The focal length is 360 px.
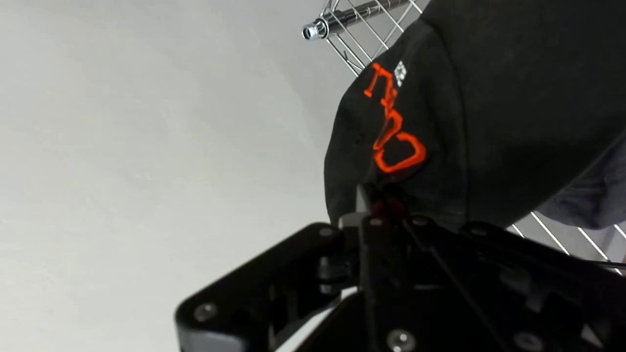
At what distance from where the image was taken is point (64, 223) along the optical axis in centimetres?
44.6

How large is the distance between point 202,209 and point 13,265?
220mm

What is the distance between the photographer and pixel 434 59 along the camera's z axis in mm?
143

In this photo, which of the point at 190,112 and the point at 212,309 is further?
the point at 190,112

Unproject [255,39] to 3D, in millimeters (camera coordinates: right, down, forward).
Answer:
(-107, -245, 638)

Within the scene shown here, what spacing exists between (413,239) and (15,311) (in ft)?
1.602

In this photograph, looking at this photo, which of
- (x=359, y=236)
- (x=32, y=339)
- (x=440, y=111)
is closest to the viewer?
(x=359, y=236)

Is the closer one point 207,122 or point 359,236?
point 359,236

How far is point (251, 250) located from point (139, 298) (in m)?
0.157

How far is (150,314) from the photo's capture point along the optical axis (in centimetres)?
46.1

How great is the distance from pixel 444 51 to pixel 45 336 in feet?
1.668

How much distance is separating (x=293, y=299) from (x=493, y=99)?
104 millimetres

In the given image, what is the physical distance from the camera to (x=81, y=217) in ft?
1.494

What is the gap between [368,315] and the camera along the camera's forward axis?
77 mm

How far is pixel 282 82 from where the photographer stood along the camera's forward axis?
0.637m

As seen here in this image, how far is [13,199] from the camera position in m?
0.430

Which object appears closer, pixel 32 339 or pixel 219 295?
pixel 219 295

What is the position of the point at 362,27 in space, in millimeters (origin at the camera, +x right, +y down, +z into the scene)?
(98, -313, 753)

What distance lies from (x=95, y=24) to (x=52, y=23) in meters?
0.052

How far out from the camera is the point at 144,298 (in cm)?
46.2

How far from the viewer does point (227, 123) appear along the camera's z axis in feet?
1.874

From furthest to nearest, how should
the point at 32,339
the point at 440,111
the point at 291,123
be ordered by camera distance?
the point at 291,123 → the point at 32,339 → the point at 440,111

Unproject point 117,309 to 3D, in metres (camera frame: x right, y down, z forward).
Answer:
(-0.247, 0.165, 0.447)
